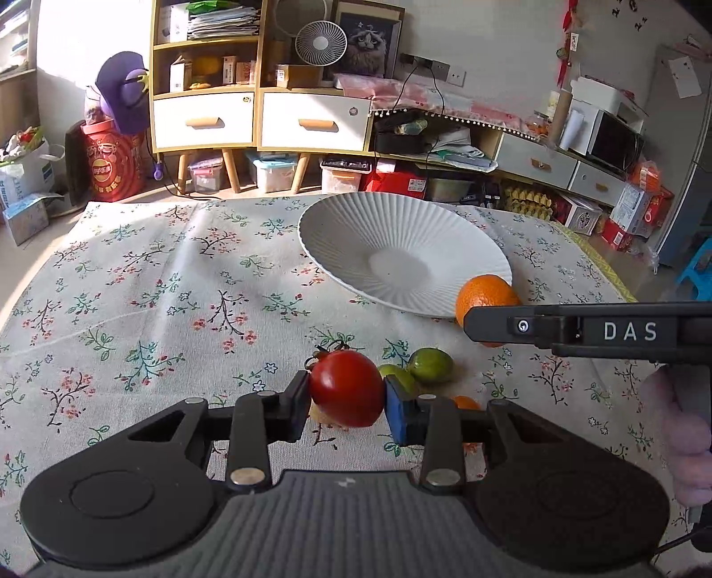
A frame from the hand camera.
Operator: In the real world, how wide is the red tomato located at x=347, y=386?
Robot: I'd put it at 3.4 centimetres.
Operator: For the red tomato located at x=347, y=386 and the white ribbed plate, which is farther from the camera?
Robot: I think the white ribbed plate.
